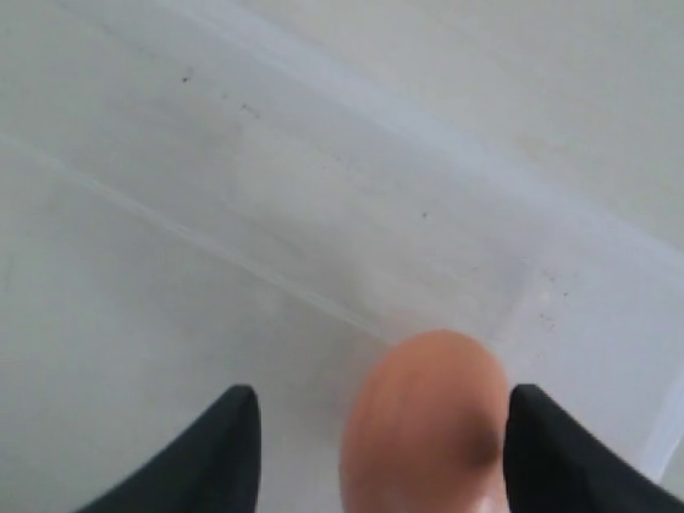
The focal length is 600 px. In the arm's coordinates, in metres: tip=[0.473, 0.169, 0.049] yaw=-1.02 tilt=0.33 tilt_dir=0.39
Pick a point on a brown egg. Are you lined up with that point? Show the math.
Brown egg: pixel (424, 506)
Spot straight below the gripper: (383, 417)
Error right in the image ~ 0.008 m
Error up in the image ~ -0.017 m
Image right, in the arm's axes = (cos(yaw), sin(yaw)) = (cos(-1.02), sin(-1.02)) = (0.523, -0.852)
Image up, in the arm's axes = (-sin(yaw), cos(yaw)) = (0.852, 0.523)
Move = error right * image right + error up * image up = 0.008 * (0.523, -0.852) + (-0.017) * (0.852, 0.523) = (-0.010, -0.016) m
Target = tip + move = (0.473, 0.169) + (-0.010, -0.016) = (0.463, 0.153) m
Distance to move = sqrt((-0.010)**2 + (-0.016)**2) = 0.019 m
Lined up (within 0.02 m)? 0.019 < 0.02, so yes
